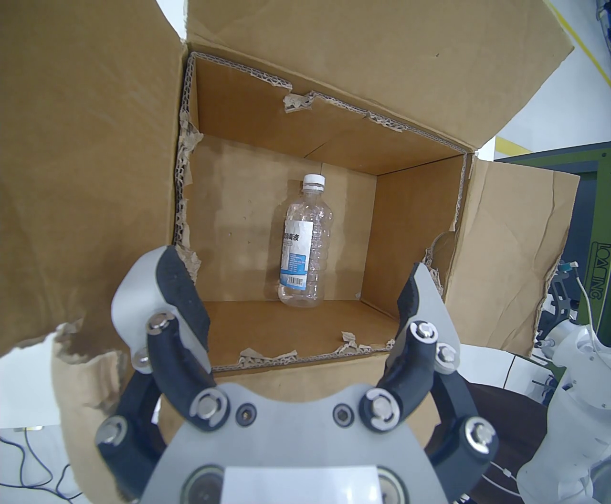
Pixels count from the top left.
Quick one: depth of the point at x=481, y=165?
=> Approx. 10.1 inches.
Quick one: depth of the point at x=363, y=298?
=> Approx. 16.2 inches.
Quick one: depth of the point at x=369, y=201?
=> Approx. 15.6 inches.
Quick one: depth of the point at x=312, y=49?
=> Approx. 6.1 inches.
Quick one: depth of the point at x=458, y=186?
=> Approx. 10.3 inches.
